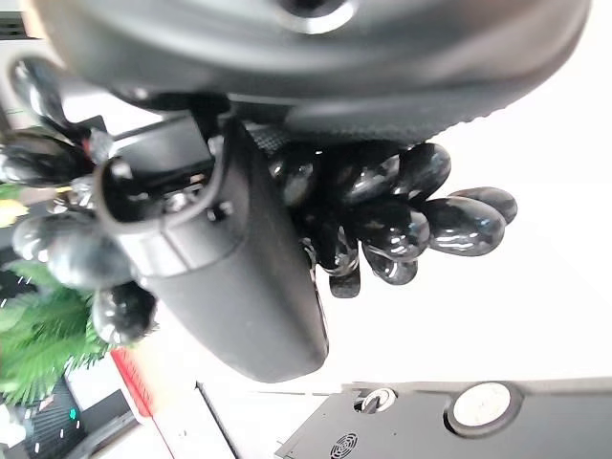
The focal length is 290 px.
what is distance of the spot at (316,258) to the camera
[1] 0.06 metres [2] 0.11 metres
-> [2]
Find out if the spot at (408,126) is farther than 0.2 metres from the camera
[1] No [2] Yes
-> [1]
how far away is the spot at (507,218) from the spot at (74,199)
[1] 0.10 metres [2] 0.15 metres
-> [2]
